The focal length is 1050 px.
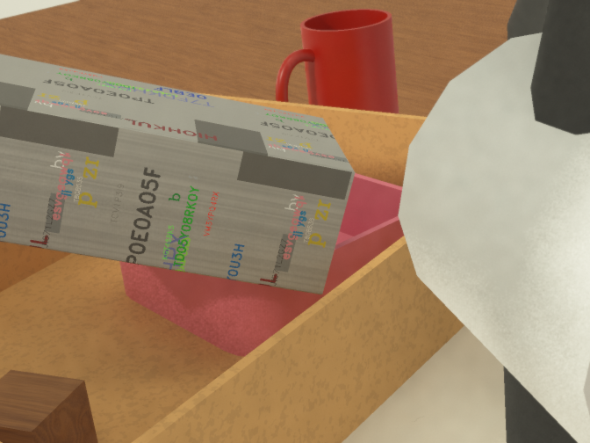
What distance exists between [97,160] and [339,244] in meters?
0.15

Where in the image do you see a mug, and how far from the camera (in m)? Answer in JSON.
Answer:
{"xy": [346, 61], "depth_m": 0.824}

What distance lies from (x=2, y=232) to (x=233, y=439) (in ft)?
0.54

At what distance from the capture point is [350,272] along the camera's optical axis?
599 mm

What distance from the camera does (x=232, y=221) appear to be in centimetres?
52.5

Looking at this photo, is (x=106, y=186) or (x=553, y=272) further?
(x=106, y=186)

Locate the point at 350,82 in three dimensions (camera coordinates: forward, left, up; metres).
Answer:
(0.831, -0.044, 0.110)

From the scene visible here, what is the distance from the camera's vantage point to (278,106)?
0.77m

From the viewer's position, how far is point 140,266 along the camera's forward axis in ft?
2.10

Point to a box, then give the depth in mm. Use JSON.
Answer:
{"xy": [119, 170], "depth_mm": 508}

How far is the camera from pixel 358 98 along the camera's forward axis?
0.84m

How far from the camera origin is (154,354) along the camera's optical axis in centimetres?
59.8

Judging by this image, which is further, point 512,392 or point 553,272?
point 512,392

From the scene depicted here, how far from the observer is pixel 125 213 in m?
0.52

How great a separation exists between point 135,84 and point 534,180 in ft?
1.26

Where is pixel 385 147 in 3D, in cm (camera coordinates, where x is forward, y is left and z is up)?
(72.9, -6.3, 5.1)

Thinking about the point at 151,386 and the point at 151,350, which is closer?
the point at 151,386

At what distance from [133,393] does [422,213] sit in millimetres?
323

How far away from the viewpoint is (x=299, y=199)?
0.53 metres
